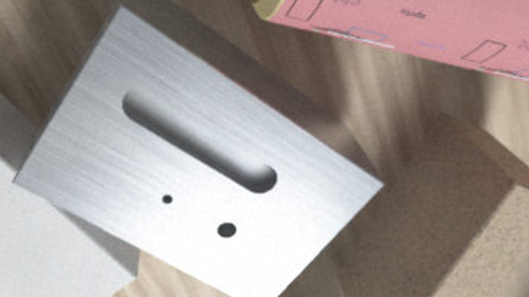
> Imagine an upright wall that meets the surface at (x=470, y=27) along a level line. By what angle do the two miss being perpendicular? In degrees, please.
33 degrees
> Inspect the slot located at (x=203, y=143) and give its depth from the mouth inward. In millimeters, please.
6 mm
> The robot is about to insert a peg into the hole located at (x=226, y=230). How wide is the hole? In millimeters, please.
8 mm
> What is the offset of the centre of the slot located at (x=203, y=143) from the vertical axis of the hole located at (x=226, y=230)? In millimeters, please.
37 mm
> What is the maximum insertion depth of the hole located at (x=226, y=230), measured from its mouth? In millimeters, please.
6 mm
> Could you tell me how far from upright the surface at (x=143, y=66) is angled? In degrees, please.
90 degrees
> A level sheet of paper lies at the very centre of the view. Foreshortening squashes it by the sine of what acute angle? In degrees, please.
63 degrees
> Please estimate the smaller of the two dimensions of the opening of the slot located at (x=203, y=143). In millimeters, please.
12 mm
